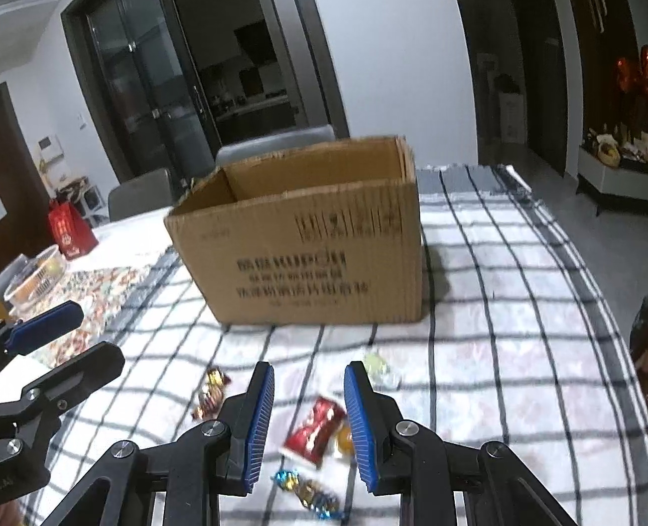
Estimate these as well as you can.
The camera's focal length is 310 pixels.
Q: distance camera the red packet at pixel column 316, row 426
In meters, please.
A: 0.211 m
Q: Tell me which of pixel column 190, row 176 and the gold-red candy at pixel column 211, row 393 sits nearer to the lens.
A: The gold-red candy at pixel column 211, row 393
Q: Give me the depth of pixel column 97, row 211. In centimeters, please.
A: 178.8 cm
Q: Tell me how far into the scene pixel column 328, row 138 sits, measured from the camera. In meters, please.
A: 0.698 m
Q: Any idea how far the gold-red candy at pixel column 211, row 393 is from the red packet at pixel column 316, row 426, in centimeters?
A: 11.6 cm
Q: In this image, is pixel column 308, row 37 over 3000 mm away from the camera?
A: Nope
